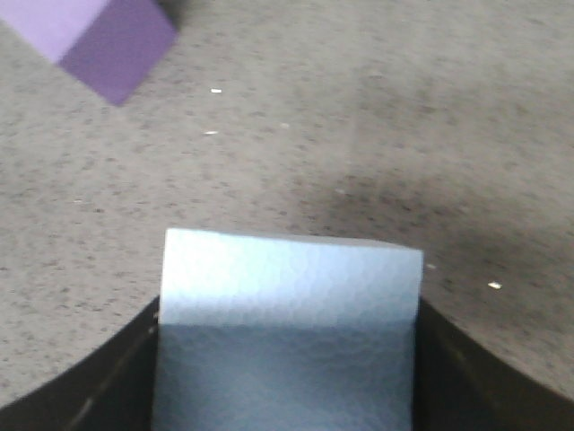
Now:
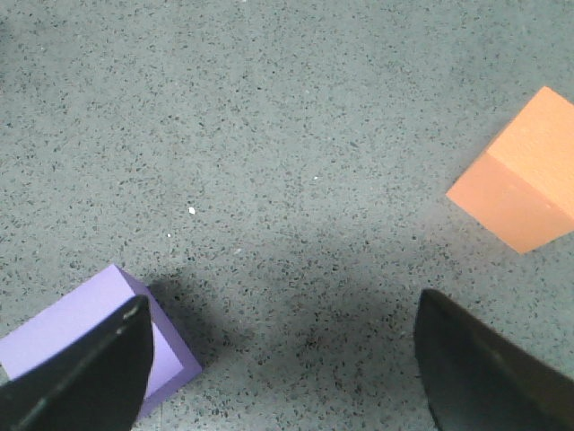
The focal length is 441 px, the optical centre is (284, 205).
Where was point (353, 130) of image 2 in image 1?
out of view
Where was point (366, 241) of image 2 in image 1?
out of view
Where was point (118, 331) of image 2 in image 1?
on the gripper
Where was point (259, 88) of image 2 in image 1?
out of view
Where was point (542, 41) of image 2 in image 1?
out of view
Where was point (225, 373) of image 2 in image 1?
out of view
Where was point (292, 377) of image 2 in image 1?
out of view
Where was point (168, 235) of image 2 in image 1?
out of view
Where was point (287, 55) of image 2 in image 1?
out of view
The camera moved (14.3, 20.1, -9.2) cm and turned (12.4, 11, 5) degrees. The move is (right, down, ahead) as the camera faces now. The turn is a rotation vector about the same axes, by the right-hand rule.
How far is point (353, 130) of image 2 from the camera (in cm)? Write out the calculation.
Same point in image 1: out of view, so can't triangulate
Depth ≈ 30.8 cm
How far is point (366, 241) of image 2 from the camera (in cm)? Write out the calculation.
Same point in image 1: out of view, so can't triangulate
Depth ≈ 28.0 cm
